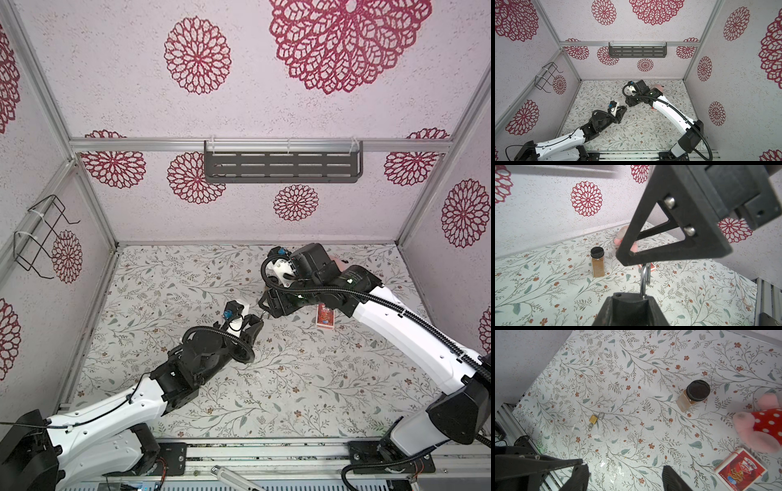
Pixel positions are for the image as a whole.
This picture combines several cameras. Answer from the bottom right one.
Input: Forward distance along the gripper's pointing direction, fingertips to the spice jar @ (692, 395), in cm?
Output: About 16.1 cm.
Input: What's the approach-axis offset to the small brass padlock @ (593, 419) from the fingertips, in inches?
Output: About 10.4 in.
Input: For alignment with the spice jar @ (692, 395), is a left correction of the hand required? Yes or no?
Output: No.
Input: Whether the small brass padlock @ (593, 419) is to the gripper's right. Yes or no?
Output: No.
